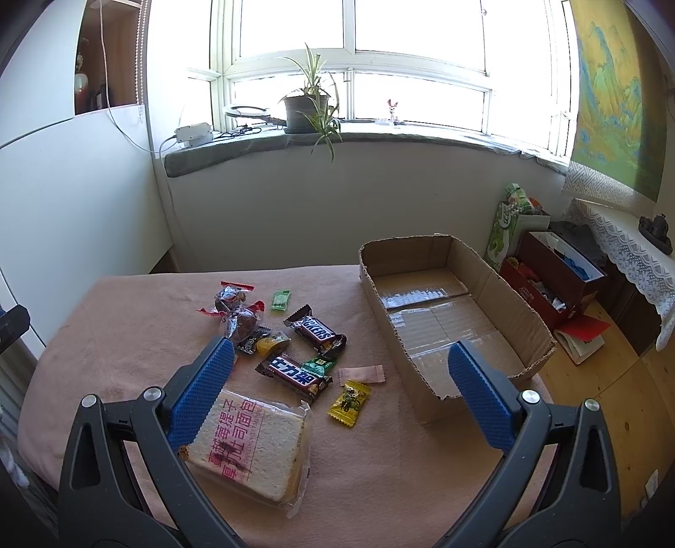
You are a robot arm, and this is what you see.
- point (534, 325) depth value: 238 millimeters
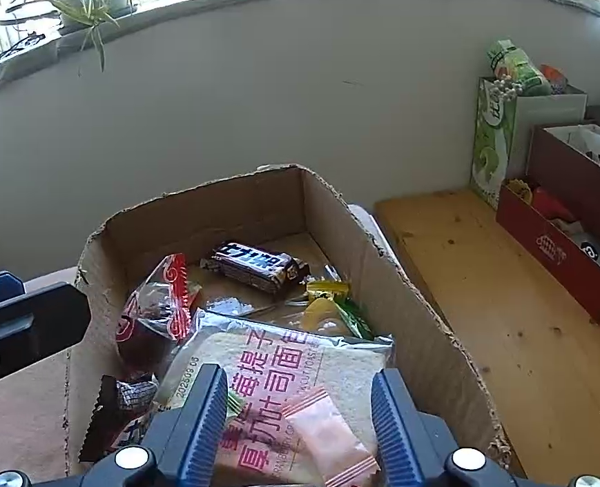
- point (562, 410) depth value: 433 millimeters
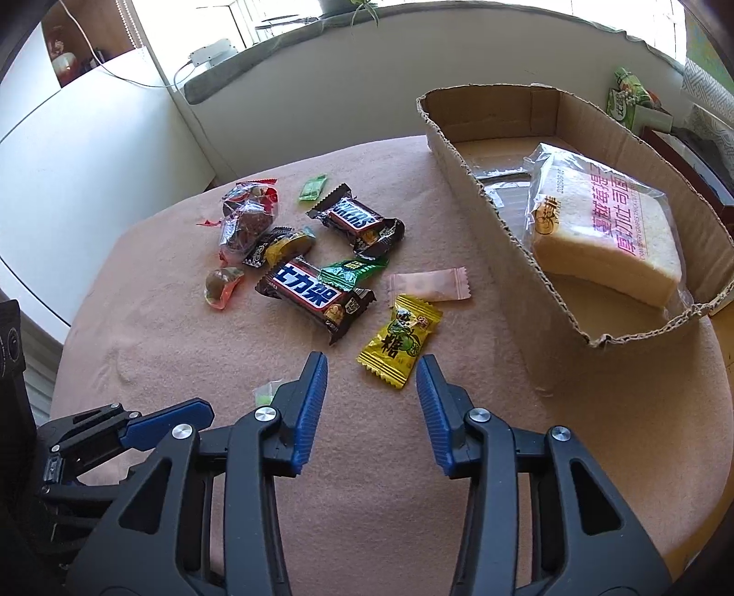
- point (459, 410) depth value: 81 millimeters
